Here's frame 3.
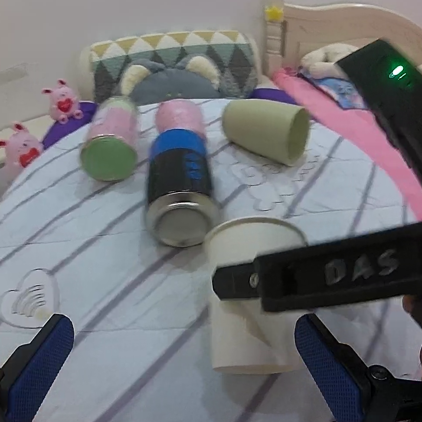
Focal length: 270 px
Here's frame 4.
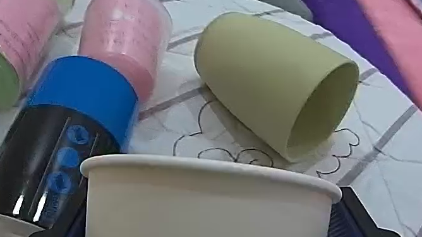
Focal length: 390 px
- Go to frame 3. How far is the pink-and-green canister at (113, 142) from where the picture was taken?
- About 268 mm.
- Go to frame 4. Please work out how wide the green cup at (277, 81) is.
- 71 mm, roughly.
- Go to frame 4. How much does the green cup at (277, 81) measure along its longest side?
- I'd say 121 mm.
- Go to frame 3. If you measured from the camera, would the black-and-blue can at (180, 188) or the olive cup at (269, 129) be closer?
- The black-and-blue can, I think.
